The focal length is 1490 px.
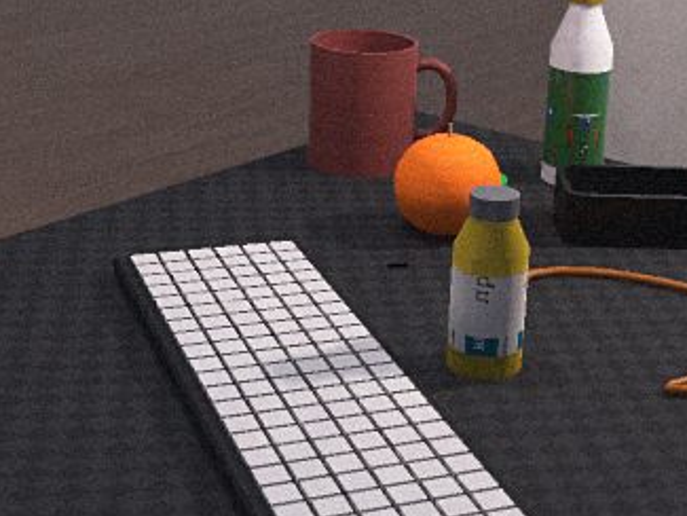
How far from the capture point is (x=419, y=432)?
0.803m

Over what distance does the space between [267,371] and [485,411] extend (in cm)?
12.6

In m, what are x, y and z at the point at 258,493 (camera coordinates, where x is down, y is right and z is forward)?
(0.114, -0.040, 0.746)

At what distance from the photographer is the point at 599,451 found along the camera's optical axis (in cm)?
81.7

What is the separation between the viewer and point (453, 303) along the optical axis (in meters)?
0.897

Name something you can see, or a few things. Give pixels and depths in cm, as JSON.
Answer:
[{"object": "keyboard", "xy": [332, 443], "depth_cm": 78.8}, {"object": "bottle", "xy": [578, 83], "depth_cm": 121.4}]

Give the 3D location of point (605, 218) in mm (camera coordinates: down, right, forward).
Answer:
(-29, 196, 1105)

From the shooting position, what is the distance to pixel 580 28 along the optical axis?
1.205 m

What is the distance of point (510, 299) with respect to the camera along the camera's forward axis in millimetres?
883

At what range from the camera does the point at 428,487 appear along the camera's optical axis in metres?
0.746

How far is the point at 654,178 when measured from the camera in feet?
3.850

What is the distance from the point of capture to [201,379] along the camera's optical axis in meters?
0.855
